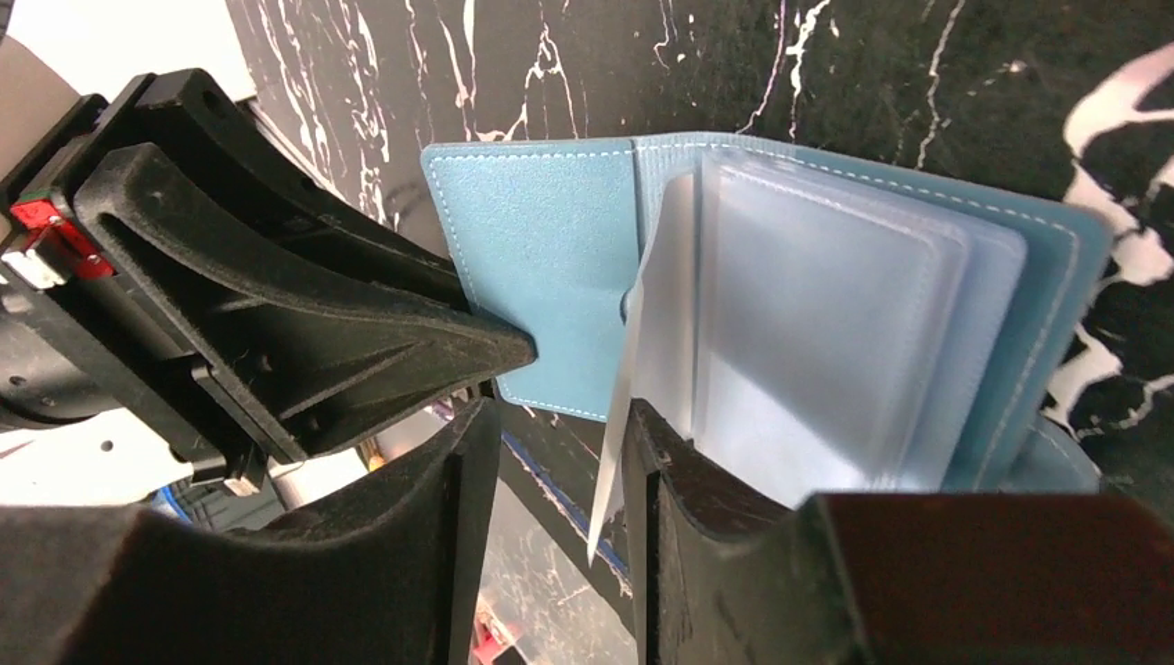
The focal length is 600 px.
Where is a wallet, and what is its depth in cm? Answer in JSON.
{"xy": [980, 256], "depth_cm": 10.5}
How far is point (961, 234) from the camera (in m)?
0.10
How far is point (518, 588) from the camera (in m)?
0.54
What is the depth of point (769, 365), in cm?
15.3
